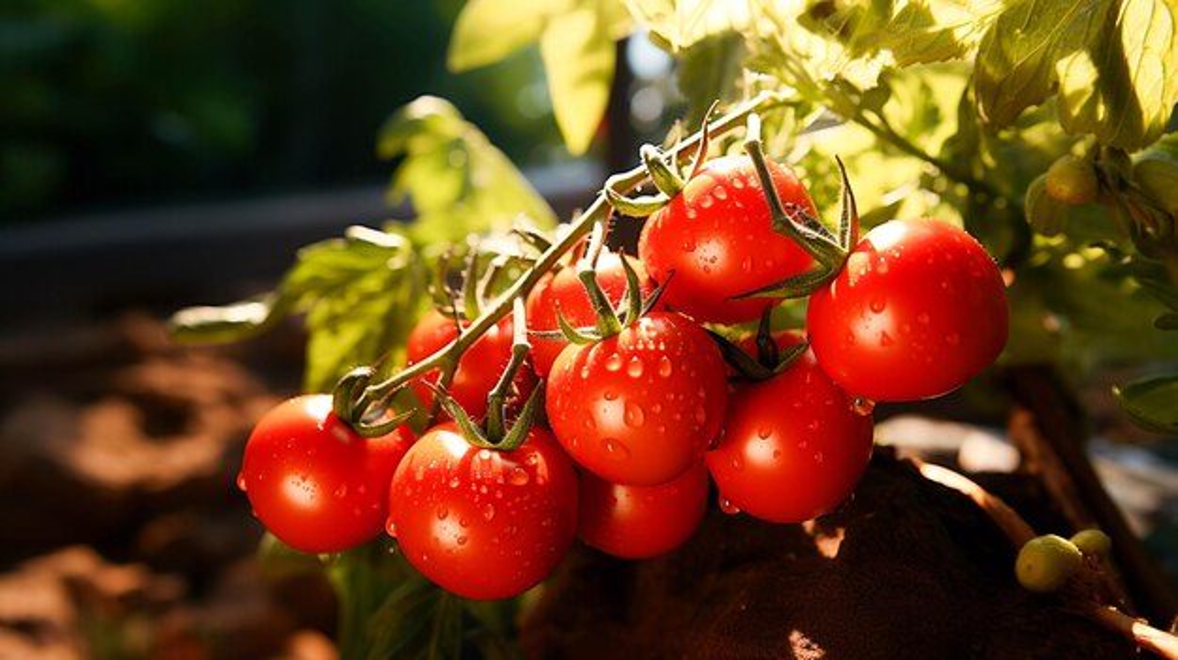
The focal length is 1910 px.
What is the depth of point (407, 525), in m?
0.326
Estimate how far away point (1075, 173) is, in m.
0.339
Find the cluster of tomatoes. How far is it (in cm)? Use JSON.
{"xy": [648, 399], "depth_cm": 30.7}
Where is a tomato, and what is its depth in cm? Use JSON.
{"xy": [909, 313], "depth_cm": 30.1}
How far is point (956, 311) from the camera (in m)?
0.302
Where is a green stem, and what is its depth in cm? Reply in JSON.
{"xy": [557, 254], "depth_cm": 34.1}
